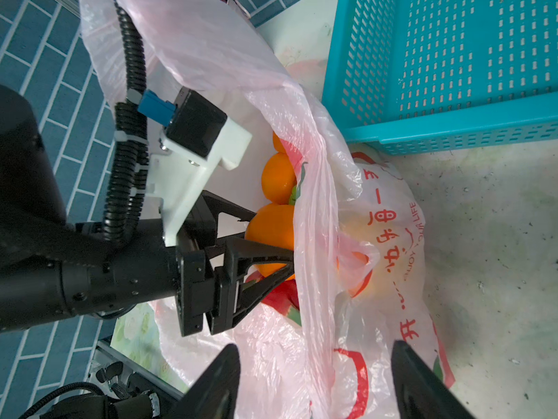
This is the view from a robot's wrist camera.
vertical aim offset for the teal basket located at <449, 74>, gripper frame: 0.11 meters up
remaining end effector advance to the round orange fruit located at <279, 179>: 0.23 meters
the teal basket left/right from fingers: 0.17 meters to the right
the round orange fruit located at <279, 179> L/R of the gripper: left
fingertip plane to the teal basket: 0.26 meters
